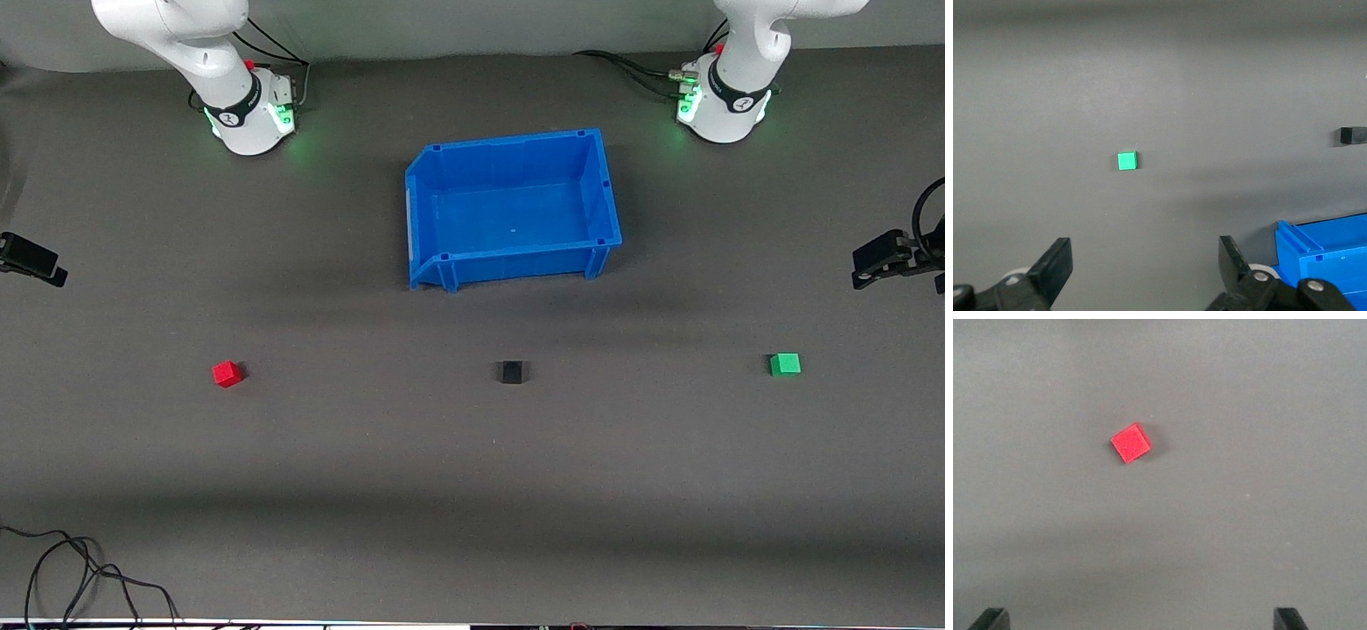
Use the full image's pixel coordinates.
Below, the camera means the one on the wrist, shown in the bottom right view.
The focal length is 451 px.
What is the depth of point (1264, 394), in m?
0.564
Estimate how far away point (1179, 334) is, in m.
0.555
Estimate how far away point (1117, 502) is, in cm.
59.3
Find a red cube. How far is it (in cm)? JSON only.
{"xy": [1131, 442], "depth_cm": 57.0}
